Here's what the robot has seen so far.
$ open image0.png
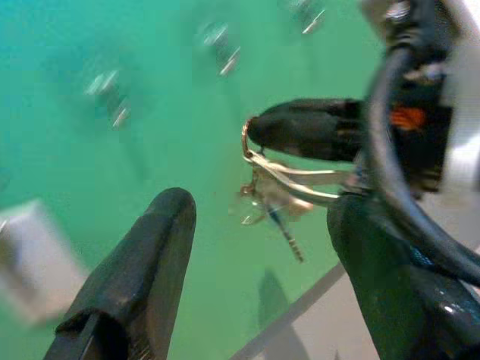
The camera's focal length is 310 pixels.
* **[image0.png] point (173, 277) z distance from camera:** 77 millimeters.
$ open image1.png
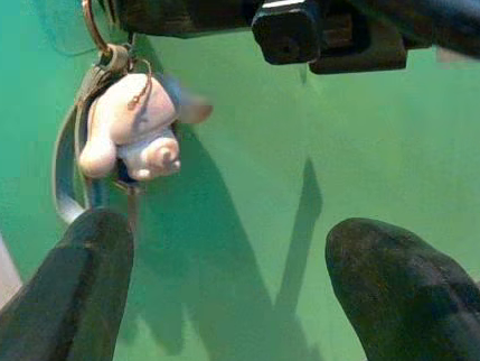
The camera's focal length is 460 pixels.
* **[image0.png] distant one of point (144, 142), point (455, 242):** Point (144, 142).
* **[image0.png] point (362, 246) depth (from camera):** 80 millimeters.
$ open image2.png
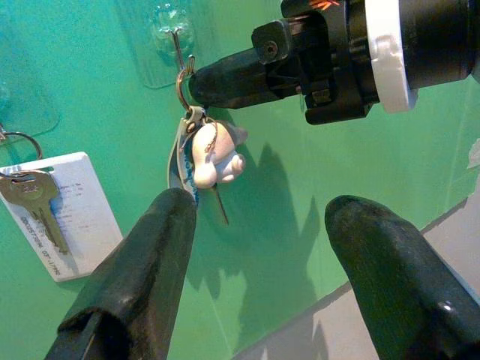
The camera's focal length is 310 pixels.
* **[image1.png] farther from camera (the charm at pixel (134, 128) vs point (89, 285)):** The charm at pixel (134, 128).
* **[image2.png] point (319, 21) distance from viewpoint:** 119 millimeters.
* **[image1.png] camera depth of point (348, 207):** 282 millimeters.
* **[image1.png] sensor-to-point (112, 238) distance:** 87 millimeters.
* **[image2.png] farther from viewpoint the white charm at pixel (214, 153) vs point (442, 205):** Point (442, 205).
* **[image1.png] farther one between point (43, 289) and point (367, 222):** Point (367, 222).
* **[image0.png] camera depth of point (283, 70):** 257 millimeters.
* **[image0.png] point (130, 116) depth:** 201 millimeters.
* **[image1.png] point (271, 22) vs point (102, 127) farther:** Point (102, 127).
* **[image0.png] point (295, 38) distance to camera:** 254 millimeters.
